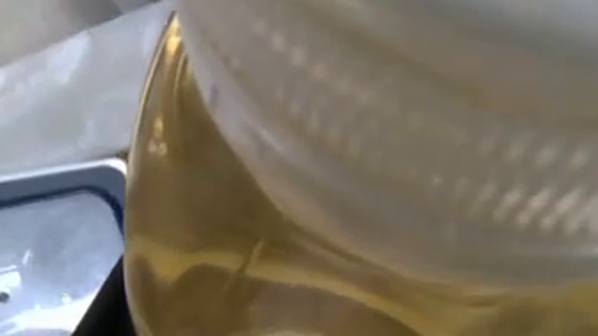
Depth-wise, which is further back, the point at (64, 272) or the point at (148, 27)? the point at (148, 27)
For the point at (54, 146) and the point at (4, 290), which is farther from the camera? the point at (54, 146)
What distance is the point at (105, 255) from the camera at, in meters? 0.258 m
How far back from the lens is the point at (75, 84), in meters? 0.305 m
